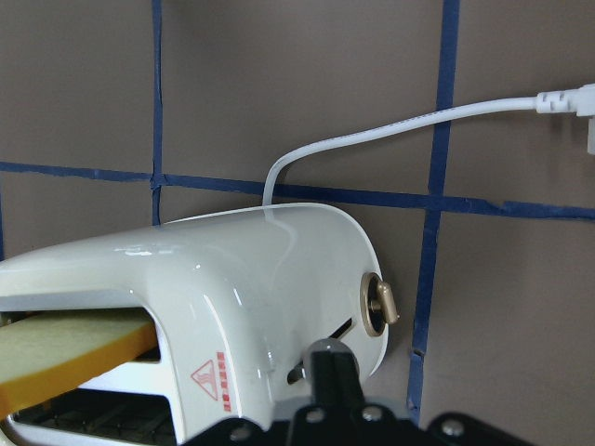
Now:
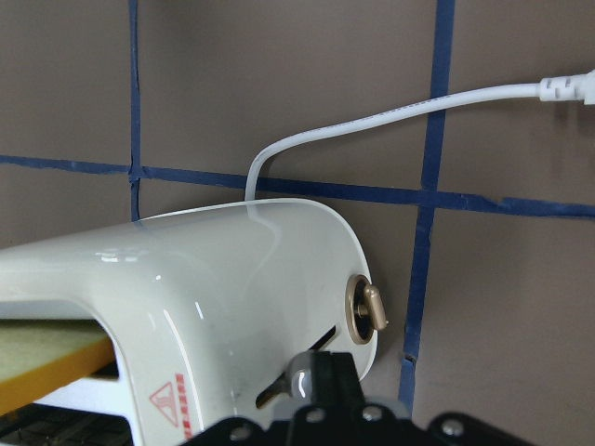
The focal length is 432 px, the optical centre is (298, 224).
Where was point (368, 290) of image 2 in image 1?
[381, 286]
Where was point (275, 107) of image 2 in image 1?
[291, 118]
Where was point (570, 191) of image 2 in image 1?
[566, 195]
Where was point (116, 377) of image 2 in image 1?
[158, 360]
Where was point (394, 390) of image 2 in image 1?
[404, 383]
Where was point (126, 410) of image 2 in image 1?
[167, 389]
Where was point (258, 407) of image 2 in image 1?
[290, 383]
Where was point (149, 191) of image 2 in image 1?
[170, 198]
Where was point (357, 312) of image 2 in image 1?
[370, 307]
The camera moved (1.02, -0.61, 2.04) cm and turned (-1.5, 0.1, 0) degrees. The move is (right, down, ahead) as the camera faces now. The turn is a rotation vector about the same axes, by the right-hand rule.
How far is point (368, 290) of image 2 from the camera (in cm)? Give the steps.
In image 1: (381, 286)
Lens distortion: small
With the camera's turn undone = (381, 286) rotated by (1.5, -0.1, 0) degrees = (380, 274)
Shift in y = 274 − 290 = -16 px
Pixels from centre = 274 − 224 = 50 px
Depth = (focal length × move down − pixels from centre × move ahead) / shift = (432 × (-0.61) − 50 × 2.04) / (-16) = (-263.52 − 102) / (-16) = -365.52 / (-16) = 22.8 cm
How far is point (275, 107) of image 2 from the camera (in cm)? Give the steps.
In image 1: (291, 118)
Lens distortion: small
With the camera's turn undone = (291, 118) rotated by (1.5, -0.1, 0) degrees = (290, 106)
Shift in x = 290 − 275 = 15 px
Pixels from centre = 290 − 298 = -8 px
Depth = (focal length × move right − pixels from centre × move ahead) / shift = (432 × 1.02 − (-8) × 2.04) / 15 = (440.64 − (-16.32)) / 15 = 456.96 / 15 = 30.5 cm
